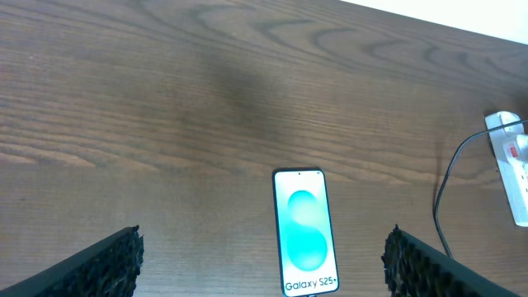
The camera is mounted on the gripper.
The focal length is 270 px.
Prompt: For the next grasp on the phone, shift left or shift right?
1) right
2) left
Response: 1

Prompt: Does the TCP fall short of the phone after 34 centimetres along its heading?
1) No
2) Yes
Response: 1

